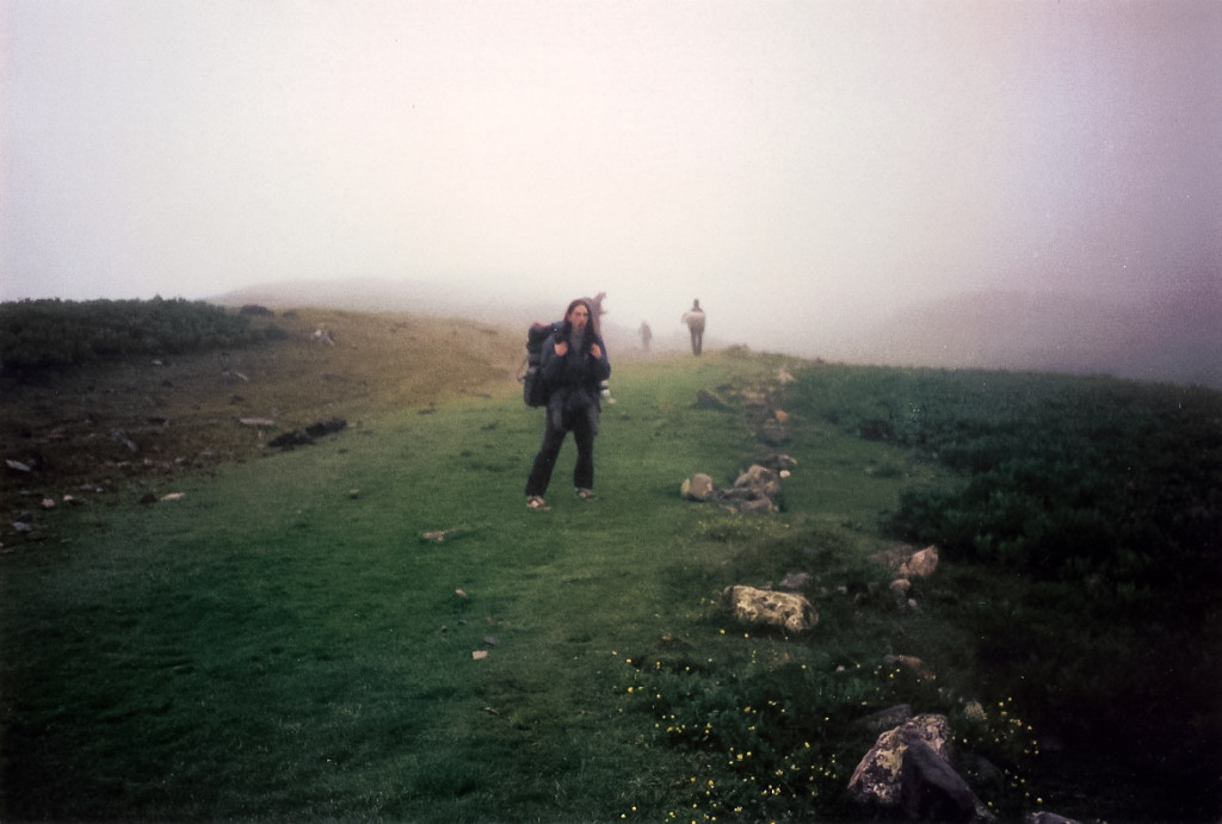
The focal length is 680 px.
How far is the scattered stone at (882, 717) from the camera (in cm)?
474.2
